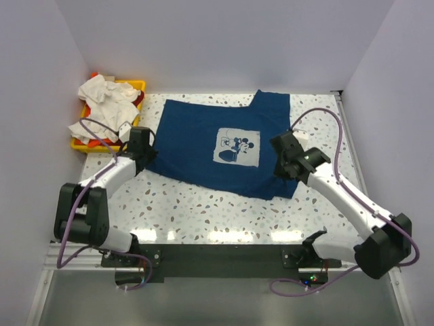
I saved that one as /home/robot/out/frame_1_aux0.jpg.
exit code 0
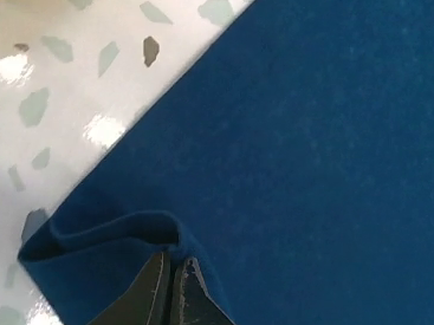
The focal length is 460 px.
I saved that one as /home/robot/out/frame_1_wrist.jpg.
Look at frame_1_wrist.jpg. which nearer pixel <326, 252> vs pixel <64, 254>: pixel <64, 254>
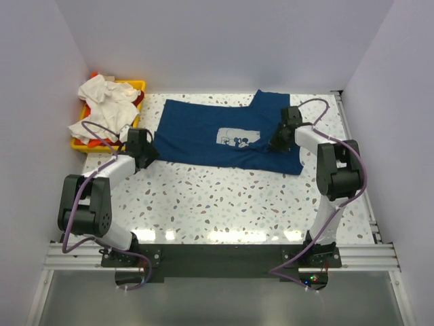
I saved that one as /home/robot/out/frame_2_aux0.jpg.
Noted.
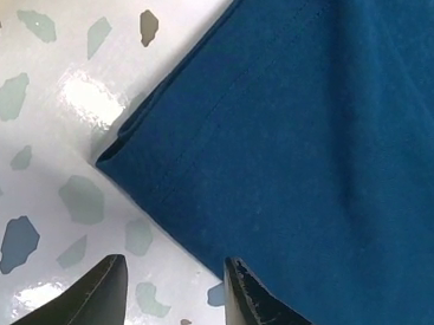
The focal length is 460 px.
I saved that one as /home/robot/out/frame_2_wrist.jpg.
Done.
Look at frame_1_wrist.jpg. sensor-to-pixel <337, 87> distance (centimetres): 23.9
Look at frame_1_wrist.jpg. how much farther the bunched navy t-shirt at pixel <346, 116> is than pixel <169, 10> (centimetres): 3.7
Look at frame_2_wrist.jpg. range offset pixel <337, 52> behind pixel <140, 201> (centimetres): 2.9
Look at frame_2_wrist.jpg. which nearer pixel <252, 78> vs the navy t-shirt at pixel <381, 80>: pixel <252, 78>
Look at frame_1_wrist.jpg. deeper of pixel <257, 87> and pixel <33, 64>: pixel <257, 87>
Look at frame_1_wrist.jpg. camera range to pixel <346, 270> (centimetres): 24.7
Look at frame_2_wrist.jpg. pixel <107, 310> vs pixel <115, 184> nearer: pixel <107, 310>
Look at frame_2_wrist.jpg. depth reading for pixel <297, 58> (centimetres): 19.7
